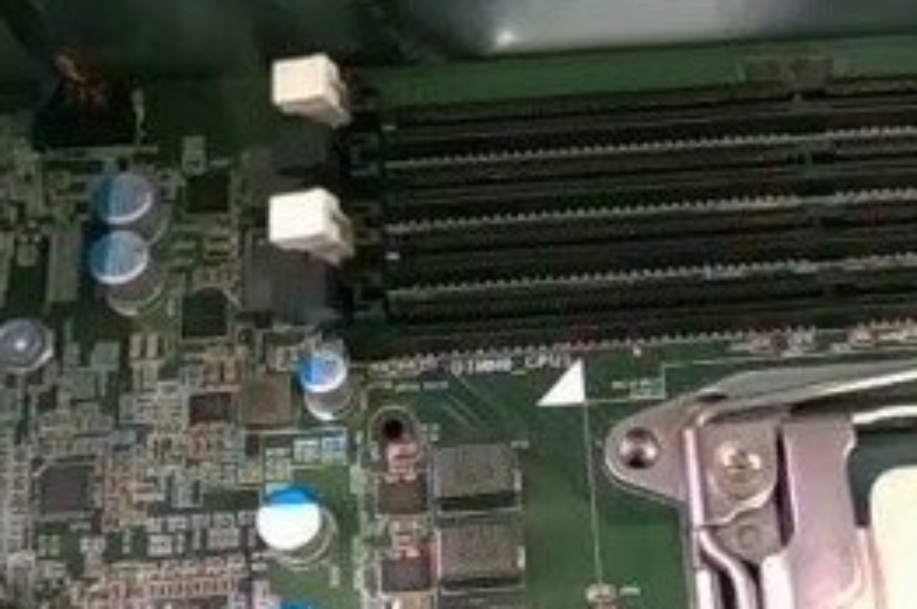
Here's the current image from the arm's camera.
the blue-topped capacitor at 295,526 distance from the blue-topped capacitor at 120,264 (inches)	2
